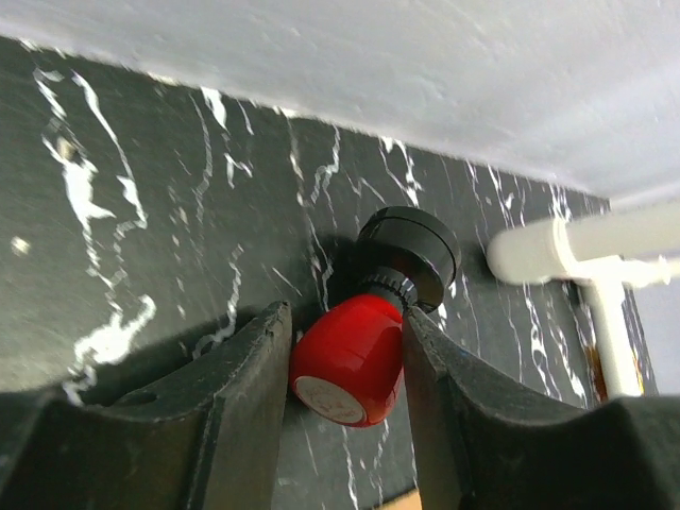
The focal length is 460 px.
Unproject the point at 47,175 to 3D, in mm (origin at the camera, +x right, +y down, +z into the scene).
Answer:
(-72, -19, 114)

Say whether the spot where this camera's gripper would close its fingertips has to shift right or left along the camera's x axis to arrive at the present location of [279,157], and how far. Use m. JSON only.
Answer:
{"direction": "left", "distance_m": 0.024}

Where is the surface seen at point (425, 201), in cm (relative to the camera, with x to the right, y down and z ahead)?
(4.6, -2.9, 24.7)

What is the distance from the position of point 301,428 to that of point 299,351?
0.122 feet

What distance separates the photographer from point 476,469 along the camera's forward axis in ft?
0.185

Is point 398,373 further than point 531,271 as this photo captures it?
No

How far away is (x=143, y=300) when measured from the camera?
4.89 inches

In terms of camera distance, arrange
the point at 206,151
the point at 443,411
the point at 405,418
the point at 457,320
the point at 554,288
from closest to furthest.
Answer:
the point at 443,411 < the point at 206,151 < the point at 405,418 < the point at 457,320 < the point at 554,288

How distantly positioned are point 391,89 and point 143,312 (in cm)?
13.1

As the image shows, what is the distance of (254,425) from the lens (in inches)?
3.45

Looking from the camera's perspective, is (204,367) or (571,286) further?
(571,286)

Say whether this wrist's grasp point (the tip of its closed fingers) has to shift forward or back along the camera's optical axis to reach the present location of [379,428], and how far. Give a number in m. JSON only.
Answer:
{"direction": "forward", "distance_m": 0.030}

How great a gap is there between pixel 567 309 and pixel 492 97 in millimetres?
234

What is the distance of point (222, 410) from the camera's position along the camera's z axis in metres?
0.067

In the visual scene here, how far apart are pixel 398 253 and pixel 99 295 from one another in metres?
0.091

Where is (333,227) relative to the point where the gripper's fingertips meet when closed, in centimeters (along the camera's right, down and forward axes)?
(-0.4, -3.0, 3.7)

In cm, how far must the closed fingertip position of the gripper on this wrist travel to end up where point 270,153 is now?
6.6

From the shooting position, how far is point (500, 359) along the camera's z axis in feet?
0.889

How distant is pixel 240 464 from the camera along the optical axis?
0.077 meters

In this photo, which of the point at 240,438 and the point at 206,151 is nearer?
the point at 240,438

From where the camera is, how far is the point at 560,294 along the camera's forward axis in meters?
0.378

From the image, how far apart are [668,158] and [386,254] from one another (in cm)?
45.0

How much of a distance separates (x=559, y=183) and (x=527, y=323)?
7.80 inches

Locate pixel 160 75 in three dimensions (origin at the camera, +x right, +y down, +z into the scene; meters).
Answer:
(-0.055, -0.056, 0.144)

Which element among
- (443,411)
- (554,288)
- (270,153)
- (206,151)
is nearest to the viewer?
(443,411)

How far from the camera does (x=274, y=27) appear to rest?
0.452 feet

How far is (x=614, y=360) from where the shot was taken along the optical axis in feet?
1.270
